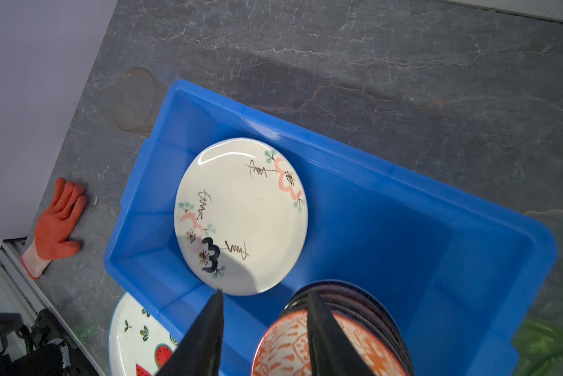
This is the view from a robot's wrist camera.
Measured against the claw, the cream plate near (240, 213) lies left.
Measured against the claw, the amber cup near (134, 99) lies left.
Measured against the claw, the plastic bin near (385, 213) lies right.
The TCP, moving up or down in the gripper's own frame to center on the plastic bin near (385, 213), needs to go 6 centimetres down.
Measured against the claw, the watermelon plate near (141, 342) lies left.
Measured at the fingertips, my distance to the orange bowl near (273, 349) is 10 centimetres.
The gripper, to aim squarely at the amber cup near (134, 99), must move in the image up.
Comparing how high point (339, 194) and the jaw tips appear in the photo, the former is higher.
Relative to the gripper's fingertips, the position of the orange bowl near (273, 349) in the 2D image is lower.
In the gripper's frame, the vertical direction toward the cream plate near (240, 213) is down.
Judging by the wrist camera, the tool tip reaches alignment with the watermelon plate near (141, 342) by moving down.
